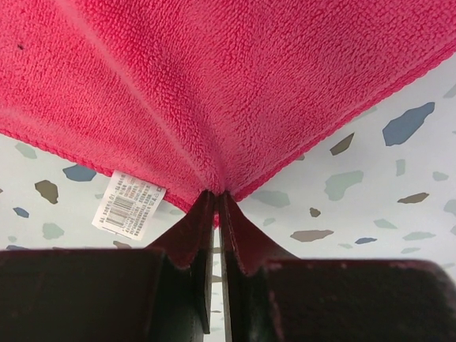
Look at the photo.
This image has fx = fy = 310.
measured depth of the towel: 10.4cm
the white label span across: 2.4cm
